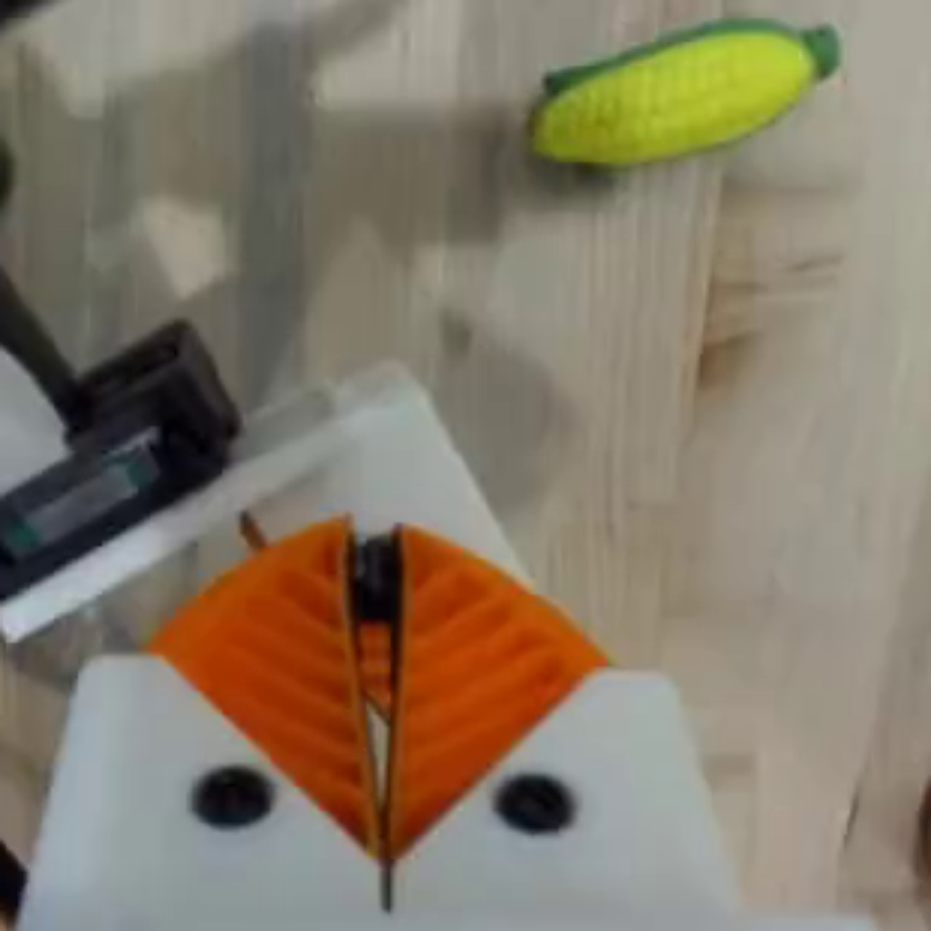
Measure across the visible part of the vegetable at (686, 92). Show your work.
Physical size ≈ 9.5 cm
Endpoints: (529, 134), (842, 51)
Size in the image = √((842 - 529)² + (134 - 51)²) = 324 px
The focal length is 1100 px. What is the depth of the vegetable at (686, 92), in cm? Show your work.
Depth = focal length × physical size / size in the image = 1100 × 9.5 / 324 = 32.3 cm
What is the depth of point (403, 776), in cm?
13.0
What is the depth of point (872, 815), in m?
0.445
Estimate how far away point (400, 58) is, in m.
0.346
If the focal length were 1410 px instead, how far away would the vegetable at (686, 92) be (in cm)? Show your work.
Depth = focal length × physical size / size in the image = 1410 × 9.5 / 324 = 41.3 cm
